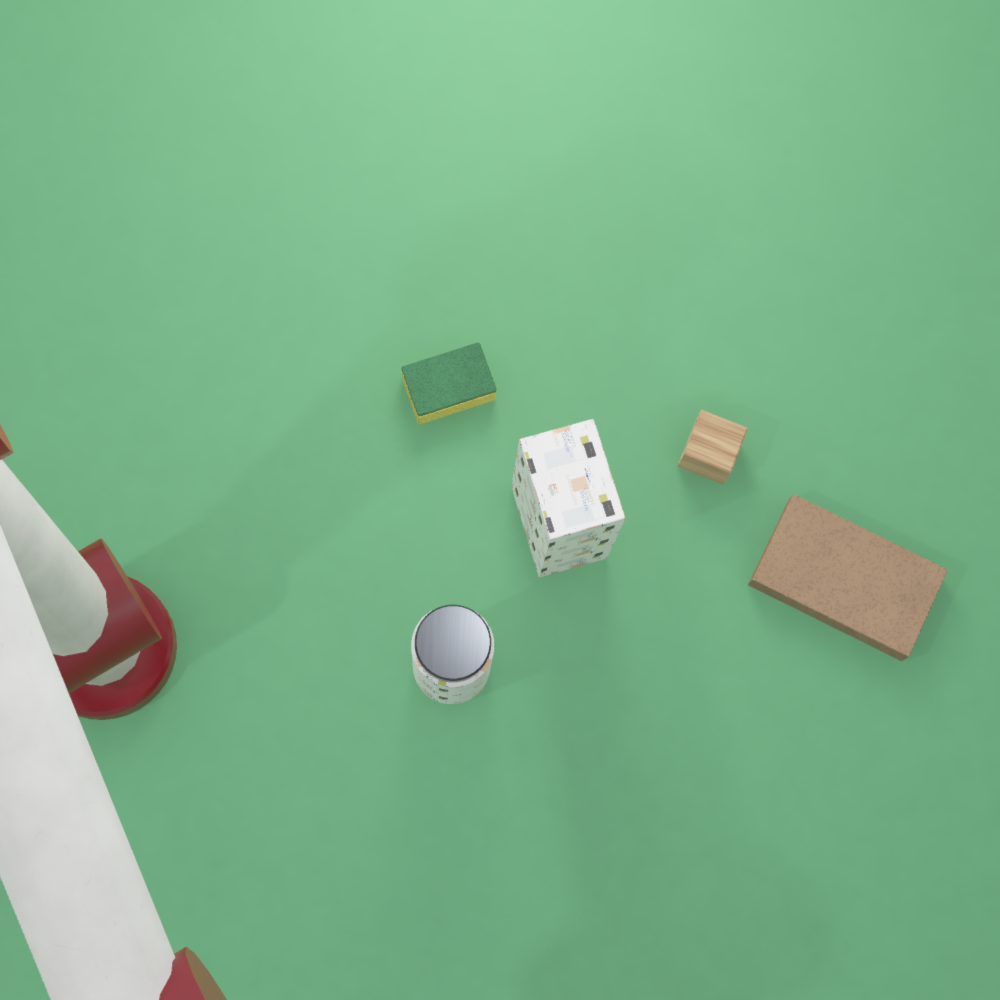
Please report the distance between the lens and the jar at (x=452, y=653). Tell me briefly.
Approximately 5.3 feet.
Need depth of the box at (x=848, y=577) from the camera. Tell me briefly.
5.8 feet or so.
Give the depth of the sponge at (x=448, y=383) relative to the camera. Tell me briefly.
Depth: 5.9 feet.
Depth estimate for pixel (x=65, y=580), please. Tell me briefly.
Approximately 4.7 feet.
